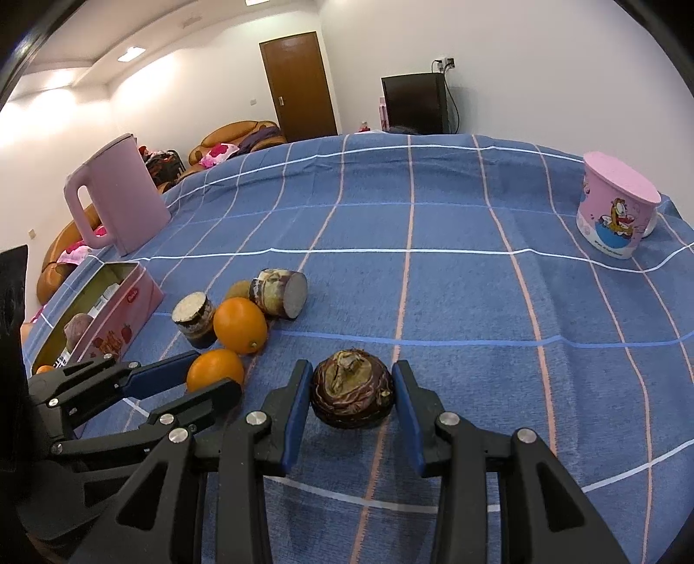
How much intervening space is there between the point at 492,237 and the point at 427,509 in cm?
21.8

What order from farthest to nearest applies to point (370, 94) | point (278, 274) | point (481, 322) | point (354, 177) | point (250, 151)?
point (250, 151) > point (370, 94) > point (354, 177) > point (278, 274) > point (481, 322)

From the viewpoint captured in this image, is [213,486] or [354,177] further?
[354,177]

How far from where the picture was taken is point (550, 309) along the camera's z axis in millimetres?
141

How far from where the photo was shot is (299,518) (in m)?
0.092

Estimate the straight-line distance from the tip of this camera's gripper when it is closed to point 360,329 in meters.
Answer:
0.043

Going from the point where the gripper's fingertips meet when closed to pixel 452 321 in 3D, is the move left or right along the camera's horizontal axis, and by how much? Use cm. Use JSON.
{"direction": "right", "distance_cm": 6.3}

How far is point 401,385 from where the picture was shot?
0.099m

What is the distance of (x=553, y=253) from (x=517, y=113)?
1.149 m

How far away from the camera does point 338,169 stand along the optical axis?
321mm

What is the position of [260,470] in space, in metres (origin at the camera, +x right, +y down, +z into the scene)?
(-0.026, 0.049, 0.062)

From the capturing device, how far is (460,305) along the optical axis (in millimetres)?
166

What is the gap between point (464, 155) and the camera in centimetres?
26.9

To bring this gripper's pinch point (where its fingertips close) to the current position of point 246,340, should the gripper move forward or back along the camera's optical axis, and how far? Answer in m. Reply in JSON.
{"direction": "forward", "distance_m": 0.023}

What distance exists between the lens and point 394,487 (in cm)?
9.8

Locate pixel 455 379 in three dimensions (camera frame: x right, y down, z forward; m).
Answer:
(0.056, 0.043, 0.130)

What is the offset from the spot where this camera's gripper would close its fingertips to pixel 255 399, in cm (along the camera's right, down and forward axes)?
(-5.7, 2.4, 1.4)

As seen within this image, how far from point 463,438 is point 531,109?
128.9cm

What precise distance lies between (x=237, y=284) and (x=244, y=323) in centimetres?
4.7

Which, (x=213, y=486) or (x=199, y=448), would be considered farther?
(x=213, y=486)

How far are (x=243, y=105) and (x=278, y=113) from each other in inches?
22.71

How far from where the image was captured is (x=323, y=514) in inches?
3.64

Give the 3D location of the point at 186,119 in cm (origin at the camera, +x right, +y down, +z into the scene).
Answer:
(-250.5, -273.1, 280.9)

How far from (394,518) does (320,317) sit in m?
0.133

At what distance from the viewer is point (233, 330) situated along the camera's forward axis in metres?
0.151

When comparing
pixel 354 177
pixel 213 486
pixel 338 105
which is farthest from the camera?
pixel 338 105

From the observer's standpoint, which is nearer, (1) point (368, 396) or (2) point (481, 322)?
(1) point (368, 396)
